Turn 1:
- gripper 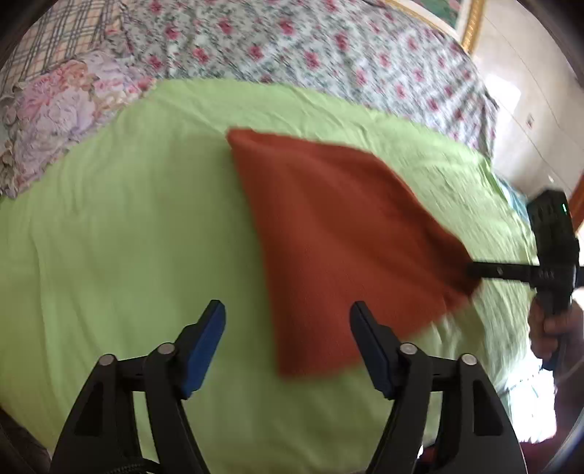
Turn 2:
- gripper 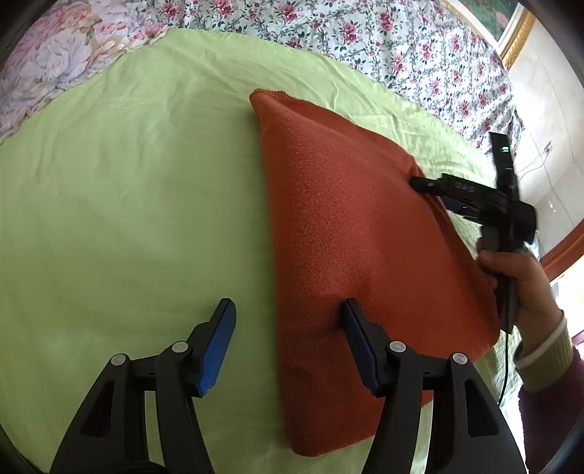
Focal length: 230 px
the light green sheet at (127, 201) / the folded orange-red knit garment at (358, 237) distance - 16.6 centimeters
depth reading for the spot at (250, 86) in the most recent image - 27.4 centimeters
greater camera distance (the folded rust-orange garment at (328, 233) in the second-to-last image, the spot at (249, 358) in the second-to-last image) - the folded rust-orange garment at (328, 233) in the second-to-last image
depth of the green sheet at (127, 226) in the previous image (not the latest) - 20.0 centimeters
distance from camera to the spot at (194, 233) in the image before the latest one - 21.8 centimeters
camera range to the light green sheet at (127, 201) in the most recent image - 13.5 centimeters
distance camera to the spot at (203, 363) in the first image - 7.8 centimeters
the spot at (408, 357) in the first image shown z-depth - 6.7 centimeters
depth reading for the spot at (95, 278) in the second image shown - 9.9 centimeters
